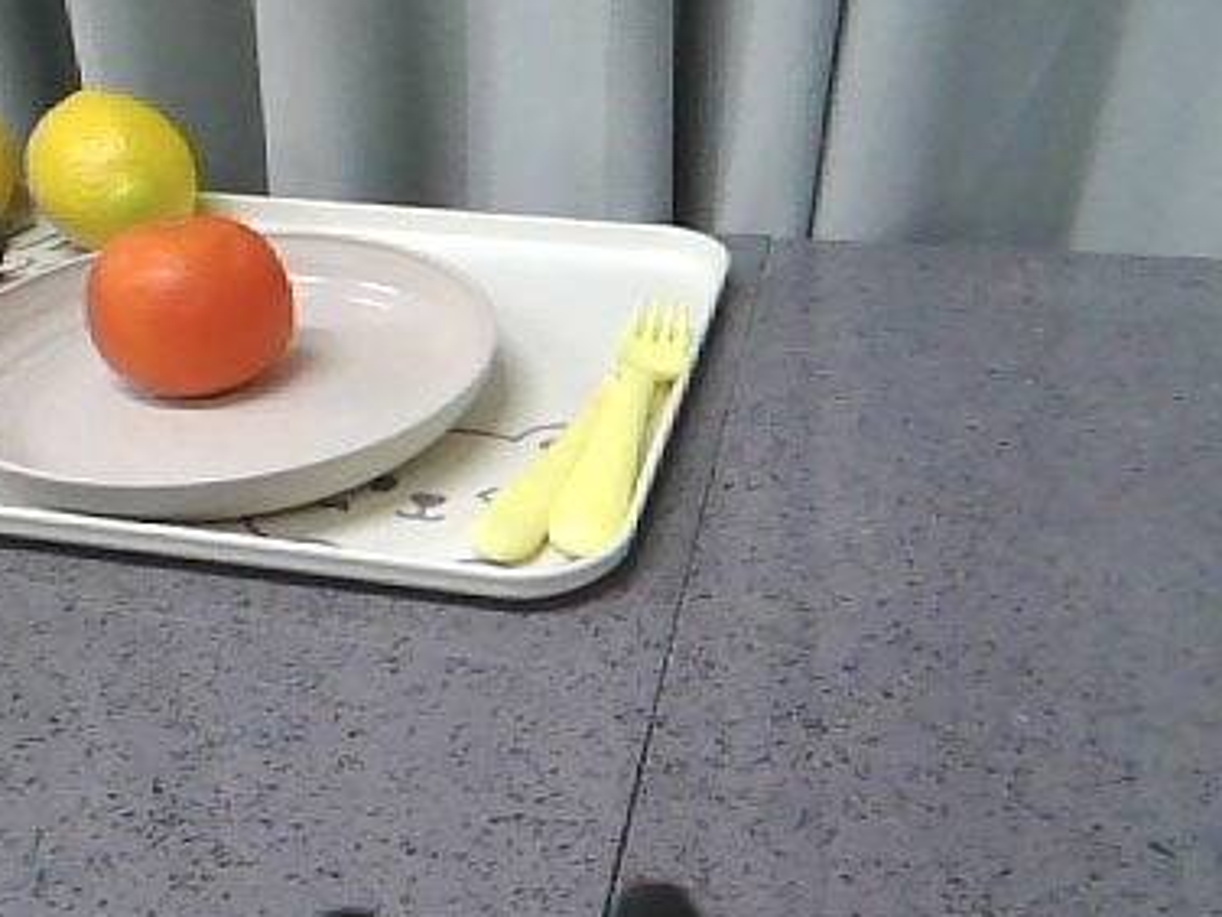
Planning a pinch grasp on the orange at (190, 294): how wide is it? 0.070 m
